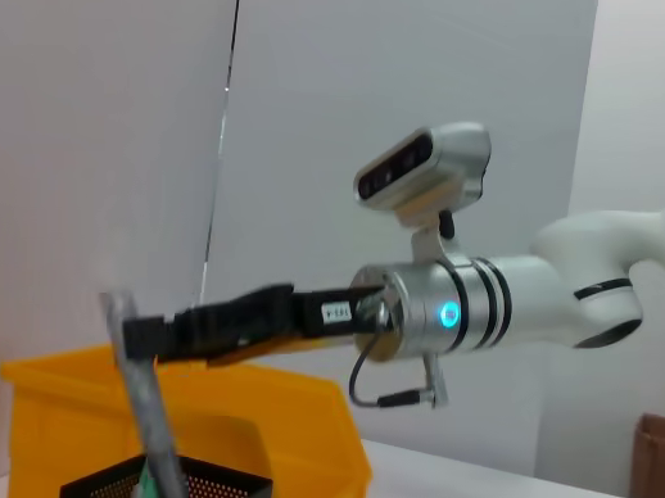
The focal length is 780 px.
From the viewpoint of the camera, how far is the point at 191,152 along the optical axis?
2.823 feet

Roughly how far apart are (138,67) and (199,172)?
0.168m

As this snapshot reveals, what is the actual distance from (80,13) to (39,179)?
14.4cm

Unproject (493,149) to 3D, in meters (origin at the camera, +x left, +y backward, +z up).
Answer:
(-0.171, -0.828, 0.106)

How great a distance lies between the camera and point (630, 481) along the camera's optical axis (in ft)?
8.201

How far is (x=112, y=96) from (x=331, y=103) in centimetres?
26.0

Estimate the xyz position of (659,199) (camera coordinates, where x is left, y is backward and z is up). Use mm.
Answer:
(-1074, -2572, 163)

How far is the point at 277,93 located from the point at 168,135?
150 mm

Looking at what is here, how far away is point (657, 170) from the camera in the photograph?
101.09 inches

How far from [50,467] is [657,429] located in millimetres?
2314

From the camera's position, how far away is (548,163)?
2.670ft

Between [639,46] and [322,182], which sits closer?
[322,182]

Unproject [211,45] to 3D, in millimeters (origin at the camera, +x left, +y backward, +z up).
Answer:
(134, -867, 226)

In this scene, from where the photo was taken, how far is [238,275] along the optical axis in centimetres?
91.5

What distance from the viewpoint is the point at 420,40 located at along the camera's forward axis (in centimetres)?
84.6

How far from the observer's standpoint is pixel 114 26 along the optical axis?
70.2 cm

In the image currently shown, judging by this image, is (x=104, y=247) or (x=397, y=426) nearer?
(x=104, y=247)

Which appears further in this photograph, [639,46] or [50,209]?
[639,46]

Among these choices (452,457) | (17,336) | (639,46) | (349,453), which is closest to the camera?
(349,453)

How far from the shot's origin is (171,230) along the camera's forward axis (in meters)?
0.842

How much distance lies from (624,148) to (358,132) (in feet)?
6.483

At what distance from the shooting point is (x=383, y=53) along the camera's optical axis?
2.817 ft

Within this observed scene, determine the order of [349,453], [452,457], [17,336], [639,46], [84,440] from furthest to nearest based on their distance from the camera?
[639,46] > [452,457] > [17,336] > [349,453] > [84,440]
